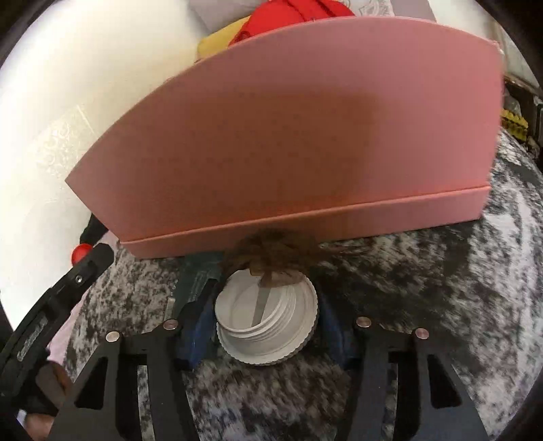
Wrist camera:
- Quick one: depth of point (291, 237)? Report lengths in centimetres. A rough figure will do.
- About 12 cm.
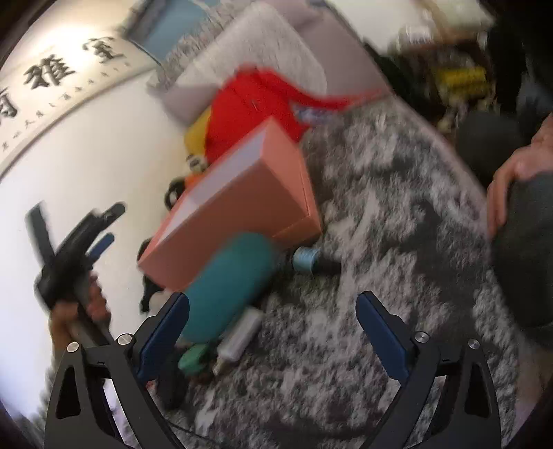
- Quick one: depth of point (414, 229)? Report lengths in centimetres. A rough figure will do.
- About 19 cm.
